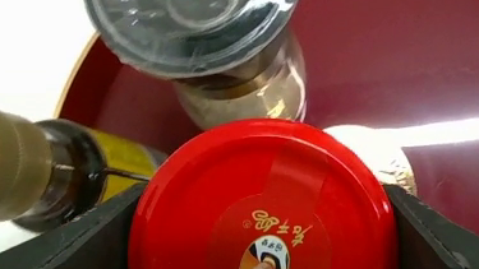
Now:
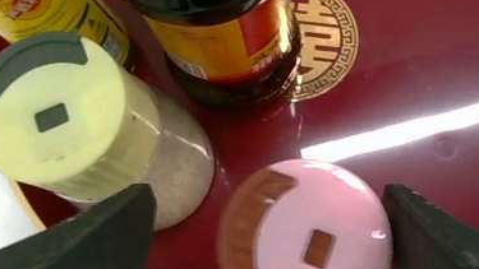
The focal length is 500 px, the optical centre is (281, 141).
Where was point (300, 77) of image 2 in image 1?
hidden
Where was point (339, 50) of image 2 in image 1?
hidden
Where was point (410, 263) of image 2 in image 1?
on the gripper
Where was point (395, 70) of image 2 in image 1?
hidden
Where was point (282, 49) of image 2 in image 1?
hidden
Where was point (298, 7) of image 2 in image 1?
hidden
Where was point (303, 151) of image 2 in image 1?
out of view
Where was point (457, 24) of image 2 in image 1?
out of view
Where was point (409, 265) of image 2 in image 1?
on the gripper
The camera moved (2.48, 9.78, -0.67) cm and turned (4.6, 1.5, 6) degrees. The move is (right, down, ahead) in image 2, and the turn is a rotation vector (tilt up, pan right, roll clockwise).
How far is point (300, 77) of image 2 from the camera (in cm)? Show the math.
In image 1: hidden, so can't triangulate
Depth ~ 25.6 cm
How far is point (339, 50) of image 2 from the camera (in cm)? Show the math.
In image 1: hidden, so can't triangulate
Depth ~ 25.9 cm
